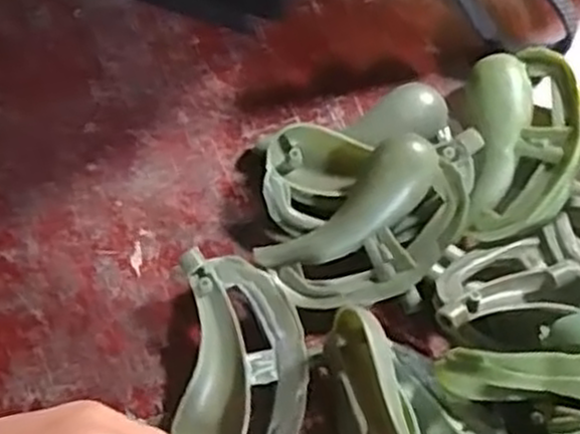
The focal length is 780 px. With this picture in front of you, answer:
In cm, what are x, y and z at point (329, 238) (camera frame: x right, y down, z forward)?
(1.2, 0.7, 24.6)

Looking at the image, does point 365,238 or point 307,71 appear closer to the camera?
point 365,238

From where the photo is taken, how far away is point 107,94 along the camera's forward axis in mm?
271

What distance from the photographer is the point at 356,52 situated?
28.1cm

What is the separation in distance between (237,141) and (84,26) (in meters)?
0.071

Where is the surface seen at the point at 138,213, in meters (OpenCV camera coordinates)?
(-0.050, -0.001, 0.258)

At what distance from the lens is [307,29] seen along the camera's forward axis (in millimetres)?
282

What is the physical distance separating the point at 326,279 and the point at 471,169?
0.191 ft

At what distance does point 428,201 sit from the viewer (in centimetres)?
24.8

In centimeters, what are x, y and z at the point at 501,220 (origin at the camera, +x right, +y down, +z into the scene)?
(6.7, 0.1, 25.0)

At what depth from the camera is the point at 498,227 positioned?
0.250 m

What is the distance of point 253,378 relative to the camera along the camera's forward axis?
0.773ft

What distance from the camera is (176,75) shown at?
27.4 cm

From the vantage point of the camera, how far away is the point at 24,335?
0.800 ft

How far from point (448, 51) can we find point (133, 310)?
0.143 meters

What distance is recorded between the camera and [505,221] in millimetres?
249

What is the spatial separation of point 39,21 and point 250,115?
84mm

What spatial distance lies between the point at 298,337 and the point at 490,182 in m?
0.080

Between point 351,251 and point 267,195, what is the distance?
3.2 centimetres

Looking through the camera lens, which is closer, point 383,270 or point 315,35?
point 383,270

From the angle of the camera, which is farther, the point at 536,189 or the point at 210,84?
the point at 210,84
